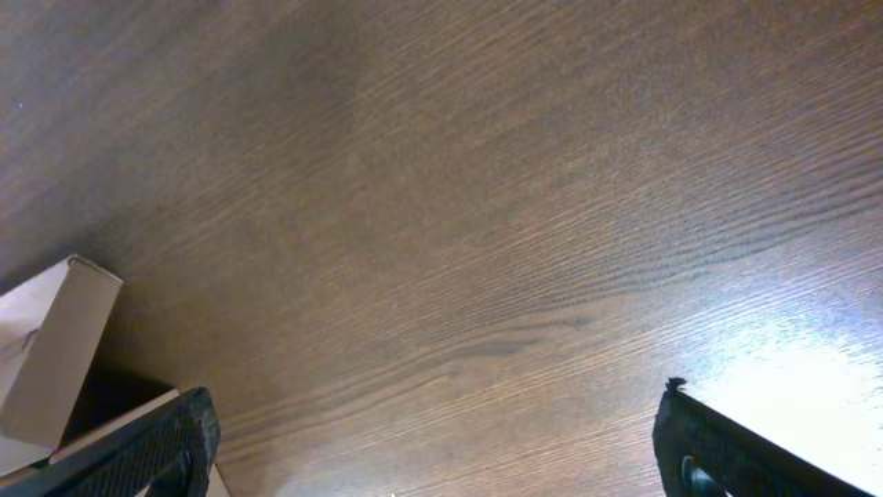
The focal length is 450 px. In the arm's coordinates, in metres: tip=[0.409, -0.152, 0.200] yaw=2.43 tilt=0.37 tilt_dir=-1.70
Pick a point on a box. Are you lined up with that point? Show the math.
Box: pixel (57, 305)
Where the gripper would land: (505, 263)
Gap right in the image ~ -0.303 m
Gap up in the image ~ -0.033 m
Image right, in the arm's axes = (cos(yaw), sin(yaw)) = (cos(2.43), sin(2.43)) = (-0.757, 0.653)
Image up, in the arm's axes = (-sin(yaw), cos(yaw)) = (-0.653, -0.757)
Move = gap right * image right + gap up * image up = -0.303 * (-0.757, 0.653) + (-0.033) * (-0.653, -0.757) = (0.251, -0.173) m
New position = tip + move = (0.409, -0.152) + (0.251, -0.173) = (0.660, -0.325) m
Length of the move = sqrt(0.251**2 + (-0.173)**2) = 0.305 m
Lined up (within 0.02 m)? 0.305 >= 0.02, so no
